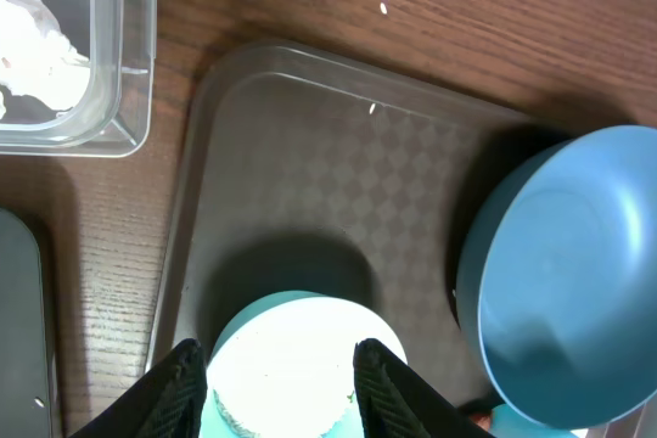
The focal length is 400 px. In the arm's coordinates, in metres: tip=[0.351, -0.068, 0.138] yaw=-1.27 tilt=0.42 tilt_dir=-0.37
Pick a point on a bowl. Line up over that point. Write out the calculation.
Bowl: at (561, 273)
Spot straight below the gripper: (210, 245)
Offset right in the image ≈ 0.263 m
Offset up in the image ≈ -0.032 m
Image right, in the arm's axes = (cos(yaw), sin(yaw)) = (cos(-1.27), sin(-1.27)) = (0.296, -0.955)
Image up, in the arm's axes = (-sin(yaw), cos(yaw)) = (0.955, 0.296)
Move = offset right × image right + offset up × image up = 0.263 × (0.296, -0.955) + (-0.032) × (0.955, 0.296) = (0.047, -0.261) m
New position = tip + move = (0.351, -0.068) + (0.047, -0.261) = (0.398, -0.329) m
Length of the move = √(0.047² + (-0.261)²) = 0.265 m
Lined up before moving (within 0.02 m)? 0.265 ≥ 0.02, so no
